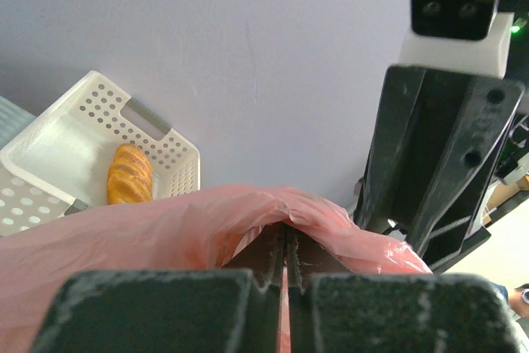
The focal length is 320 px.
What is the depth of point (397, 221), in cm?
16.9
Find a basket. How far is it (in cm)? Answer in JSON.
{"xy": [43, 183], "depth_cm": 27.5}
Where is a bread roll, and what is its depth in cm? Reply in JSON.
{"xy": [130, 174], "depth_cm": 45.9}
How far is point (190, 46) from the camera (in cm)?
50.3
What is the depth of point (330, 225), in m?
0.10
